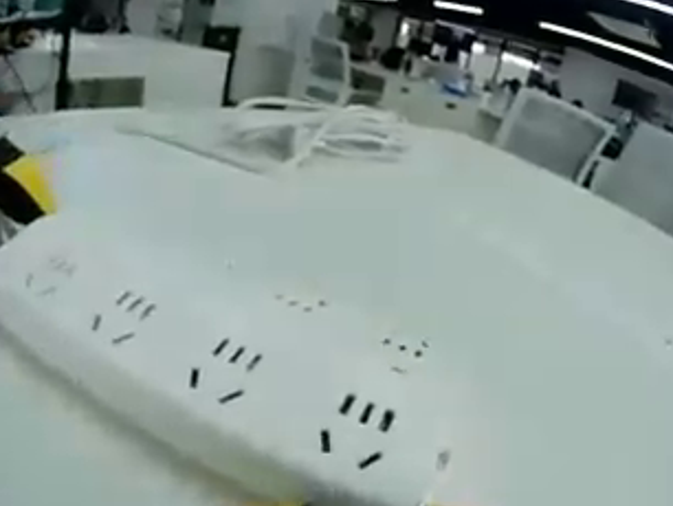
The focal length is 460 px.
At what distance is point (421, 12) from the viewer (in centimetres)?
467.0

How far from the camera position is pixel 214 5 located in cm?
455.0

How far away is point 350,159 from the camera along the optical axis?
532 millimetres

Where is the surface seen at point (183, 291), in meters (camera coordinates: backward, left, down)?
(-0.176, 0.060, 0.014)

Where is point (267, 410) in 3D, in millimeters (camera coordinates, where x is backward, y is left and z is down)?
(-136, 22, 48)

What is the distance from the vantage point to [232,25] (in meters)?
4.342

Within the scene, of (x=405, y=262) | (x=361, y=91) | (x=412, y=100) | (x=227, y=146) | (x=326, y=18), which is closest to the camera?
(x=405, y=262)

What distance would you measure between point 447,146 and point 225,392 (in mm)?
740

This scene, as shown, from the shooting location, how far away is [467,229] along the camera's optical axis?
393mm

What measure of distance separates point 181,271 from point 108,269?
0.032 m

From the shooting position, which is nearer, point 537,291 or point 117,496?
point 117,496

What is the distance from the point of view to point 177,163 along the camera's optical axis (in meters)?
0.397

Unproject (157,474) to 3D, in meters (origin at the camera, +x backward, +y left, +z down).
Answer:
(-0.124, 0.057, 0.066)

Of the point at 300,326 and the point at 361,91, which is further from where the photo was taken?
the point at 361,91

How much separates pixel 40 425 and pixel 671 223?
1.057 meters

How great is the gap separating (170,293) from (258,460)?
78mm

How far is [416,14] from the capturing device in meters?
4.701

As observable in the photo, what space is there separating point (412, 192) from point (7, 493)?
0.422 m

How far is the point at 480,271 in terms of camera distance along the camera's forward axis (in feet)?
1.042

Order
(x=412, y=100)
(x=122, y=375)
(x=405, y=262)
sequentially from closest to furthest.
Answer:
(x=122, y=375), (x=405, y=262), (x=412, y=100)

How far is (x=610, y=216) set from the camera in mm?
660

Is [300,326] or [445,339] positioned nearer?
[300,326]

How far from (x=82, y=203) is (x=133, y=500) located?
23.7cm
